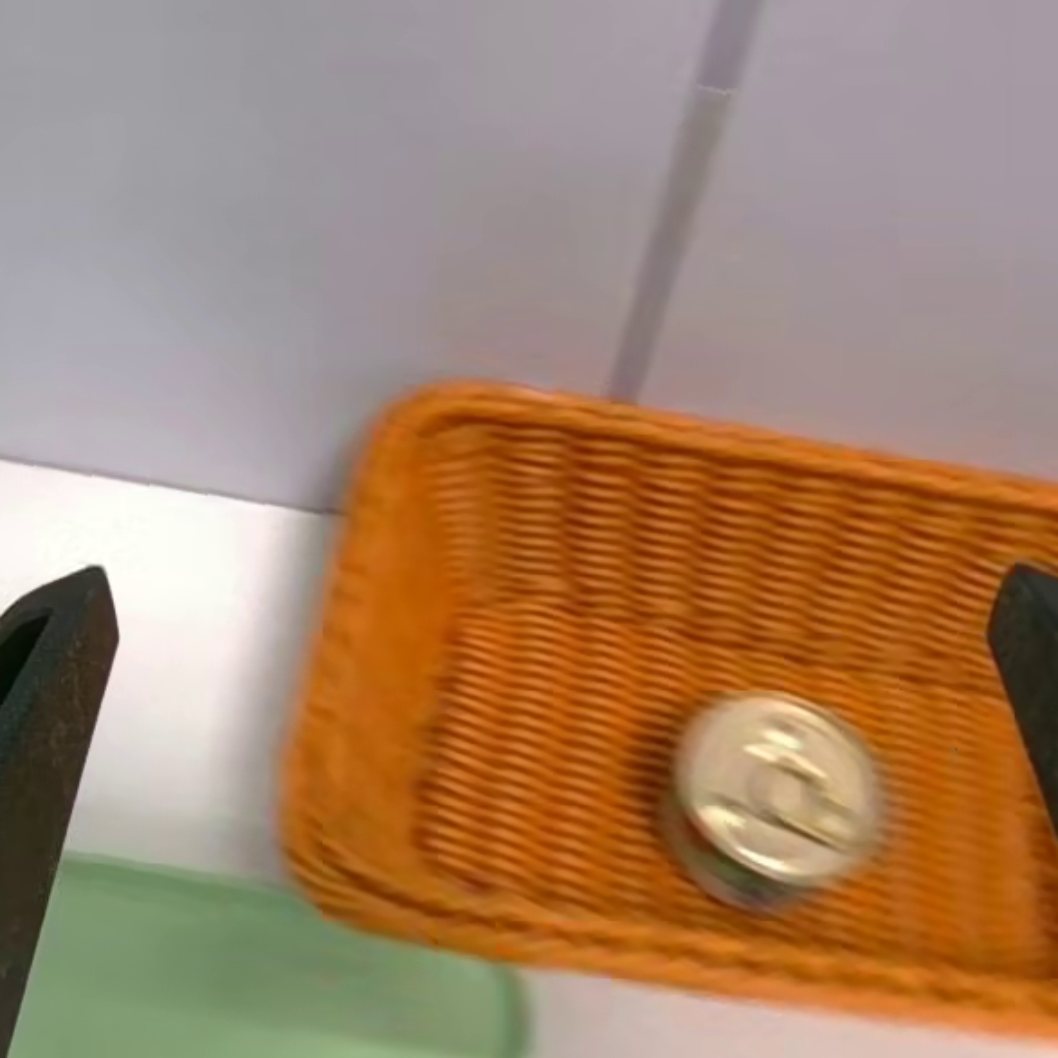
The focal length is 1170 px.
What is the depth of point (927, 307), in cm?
36.3
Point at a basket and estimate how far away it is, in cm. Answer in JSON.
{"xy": [610, 563], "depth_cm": 44.9}
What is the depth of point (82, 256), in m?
0.396
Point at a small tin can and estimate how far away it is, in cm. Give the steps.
Position in the image: (777, 797)
Opposite edges: (673, 770), (878, 839)
Size in pixels = sqrt((878 - 673)**2 + (839 - 770)**2) = 216 px
Physical size ~ 7.0 cm
Distance = focal length * physical size / size in pixels = 1170 * 7.0 / 216 = 37.9 cm
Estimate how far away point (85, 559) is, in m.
0.466
